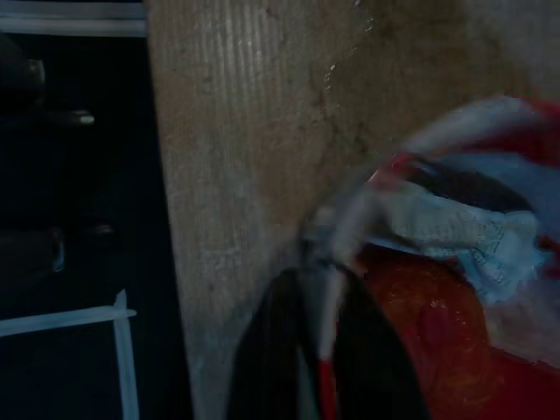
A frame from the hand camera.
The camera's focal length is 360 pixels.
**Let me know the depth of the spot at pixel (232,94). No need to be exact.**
Approx. 6 inches

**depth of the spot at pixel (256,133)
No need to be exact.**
Approx. 6 inches

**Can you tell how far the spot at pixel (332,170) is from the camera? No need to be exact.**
Approx. 7 inches

